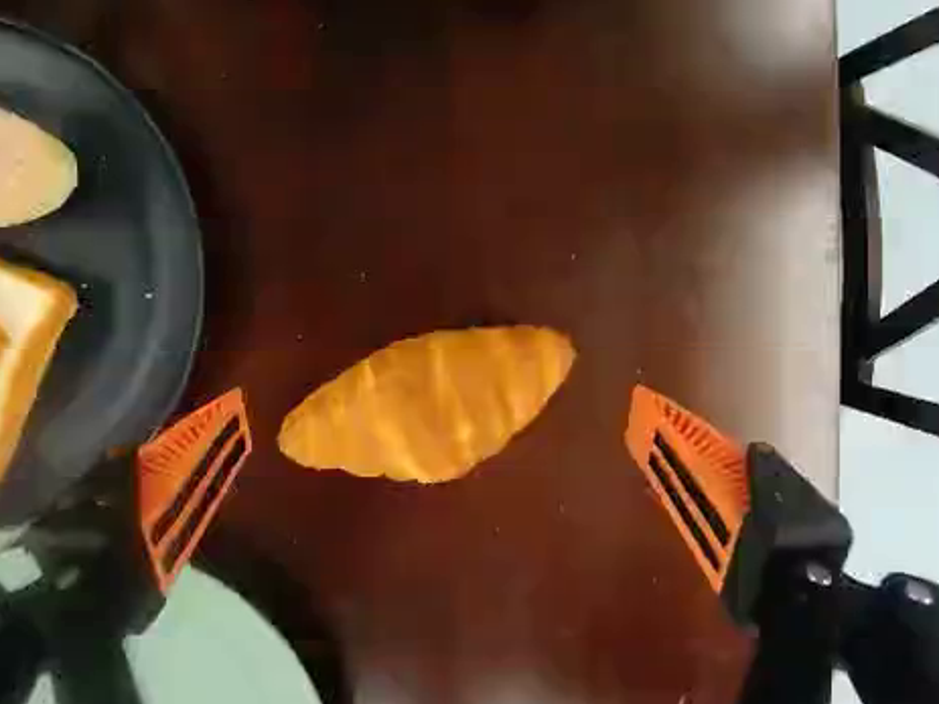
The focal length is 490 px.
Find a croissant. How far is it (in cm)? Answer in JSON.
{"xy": [439, 402], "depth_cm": 20.1}
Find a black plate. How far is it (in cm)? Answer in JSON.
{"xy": [122, 240], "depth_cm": 23.9}
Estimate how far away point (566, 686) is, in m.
0.252
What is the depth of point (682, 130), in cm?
23.6
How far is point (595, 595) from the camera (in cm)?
24.9
